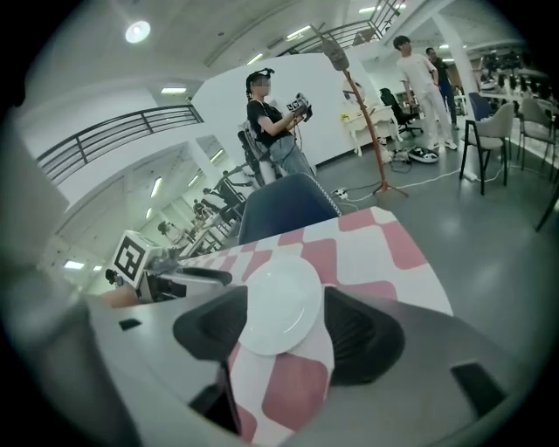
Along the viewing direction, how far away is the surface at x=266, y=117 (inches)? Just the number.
33.8
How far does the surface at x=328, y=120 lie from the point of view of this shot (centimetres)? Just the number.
228.7
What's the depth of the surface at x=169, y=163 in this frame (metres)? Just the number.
2.970
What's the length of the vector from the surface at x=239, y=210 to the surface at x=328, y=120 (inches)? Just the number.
101.6
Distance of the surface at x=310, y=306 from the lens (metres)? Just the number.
0.151
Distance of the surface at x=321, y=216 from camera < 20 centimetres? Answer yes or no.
no
